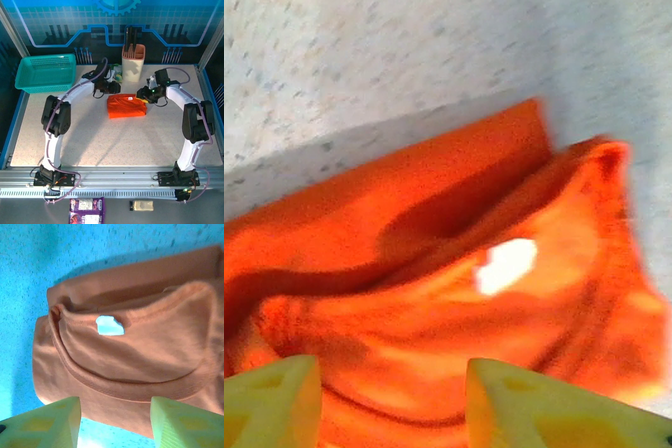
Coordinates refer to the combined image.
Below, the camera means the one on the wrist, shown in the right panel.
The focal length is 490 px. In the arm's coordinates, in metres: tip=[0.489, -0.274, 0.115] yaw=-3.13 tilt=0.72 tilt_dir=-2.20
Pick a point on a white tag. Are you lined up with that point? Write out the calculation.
White tag: pixel (506, 265)
Where the gripper would land if it went straight down: (289, 329)
Offset right in the image ≈ 0.076 m
Offset up in the image ≈ 0.019 m
Image right, in the arm's axes = (cos(yaw), sin(yaw)) = (cos(-3.13), sin(-3.13)) = (-1.000, -0.012)
Image up, in the arm's axes = (-sin(yaw), cos(yaw)) = (0.012, -1.000)
Move = offset right × image right + offset up × image up = 0.076 × (-1.000, -0.012) + 0.019 × (0.012, -1.000) = (-0.076, -0.020) m
Target = tip + move = (0.489, -0.274) + (-0.076, -0.020) = (0.413, -0.294) m
Distance to move = √((-0.076)² + (-0.020)²) = 0.079 m
Lined up (within 0.02 m)? 0.079 ≥ 0.02, so no
